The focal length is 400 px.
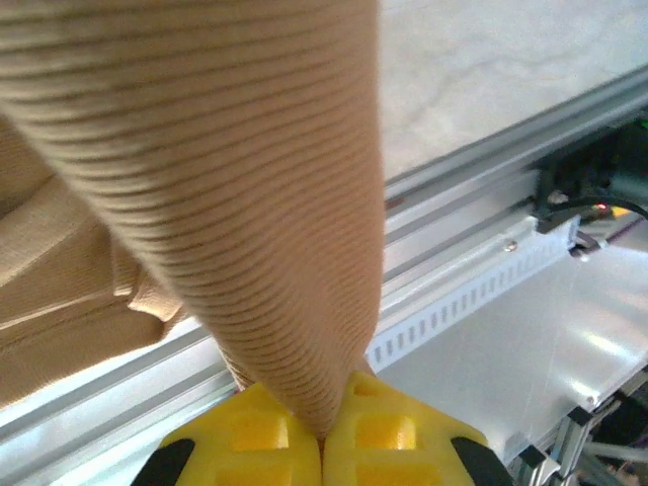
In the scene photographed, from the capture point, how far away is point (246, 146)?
1.99 inches

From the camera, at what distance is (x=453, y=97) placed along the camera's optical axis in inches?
9.04

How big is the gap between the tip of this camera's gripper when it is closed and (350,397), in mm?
18

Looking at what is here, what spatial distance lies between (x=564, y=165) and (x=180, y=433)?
1.094 feet

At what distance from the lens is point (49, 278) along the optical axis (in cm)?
15.1

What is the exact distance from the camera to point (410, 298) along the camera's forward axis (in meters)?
0.291

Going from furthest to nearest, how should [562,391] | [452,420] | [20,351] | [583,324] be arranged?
[562,391] > [583,324] > [20,351] > [452,420]

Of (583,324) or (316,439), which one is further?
(583,324)

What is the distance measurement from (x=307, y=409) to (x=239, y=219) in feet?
0.127

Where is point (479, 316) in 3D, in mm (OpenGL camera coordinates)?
(144, -64, -355)

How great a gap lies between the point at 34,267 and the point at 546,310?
1.470ft

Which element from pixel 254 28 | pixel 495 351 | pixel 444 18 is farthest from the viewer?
pixel 495 351

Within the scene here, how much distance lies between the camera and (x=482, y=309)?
35.1 centimetres

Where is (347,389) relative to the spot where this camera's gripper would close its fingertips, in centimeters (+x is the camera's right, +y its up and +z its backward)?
(0.5, 0.6, 1.3)

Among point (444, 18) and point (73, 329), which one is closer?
point (73, 329)

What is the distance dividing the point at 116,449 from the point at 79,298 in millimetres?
110

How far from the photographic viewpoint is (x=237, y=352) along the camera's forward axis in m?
0.063

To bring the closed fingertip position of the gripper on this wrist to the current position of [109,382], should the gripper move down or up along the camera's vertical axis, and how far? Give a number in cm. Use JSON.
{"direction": "down", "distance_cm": 3.4}

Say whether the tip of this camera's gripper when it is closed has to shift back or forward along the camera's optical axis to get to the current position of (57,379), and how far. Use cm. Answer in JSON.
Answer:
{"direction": "forward", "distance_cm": 7.6}

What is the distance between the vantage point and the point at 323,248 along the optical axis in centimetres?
6.7

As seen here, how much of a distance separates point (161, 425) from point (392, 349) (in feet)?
0.559

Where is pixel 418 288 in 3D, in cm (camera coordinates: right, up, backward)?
(7.4, -3.2, -29.1)

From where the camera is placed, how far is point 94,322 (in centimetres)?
16.9

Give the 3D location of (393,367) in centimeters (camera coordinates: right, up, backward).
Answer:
(6.1, -9.9, -32.1)

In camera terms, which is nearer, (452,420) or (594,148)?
(452,420)

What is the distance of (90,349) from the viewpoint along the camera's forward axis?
171 mm

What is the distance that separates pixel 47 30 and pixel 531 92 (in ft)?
0.954
